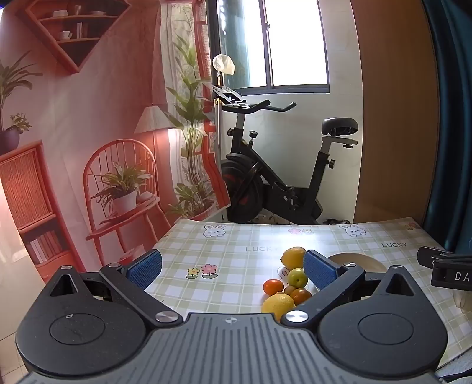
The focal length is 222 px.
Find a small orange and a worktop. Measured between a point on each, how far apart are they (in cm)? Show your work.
Small orange: pixel (273, 287), depth ≈ 41.5 cm
Worktop: pixel (224, 254), depth ≈ 57.8 cm
Offset in the image plane ≈ 10.7 cm
Depth offset = 57.8 − 41.5 = 16.3 cm
Total distance = √(offset in the image plane² + depth offset²) = √(10.7² + 16.3²) = 19.5 cm
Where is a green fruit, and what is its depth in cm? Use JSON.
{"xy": [296, 278], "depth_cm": 42.3}
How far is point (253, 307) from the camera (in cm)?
40.5
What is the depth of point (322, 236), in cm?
61.3
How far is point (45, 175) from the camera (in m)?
0.583
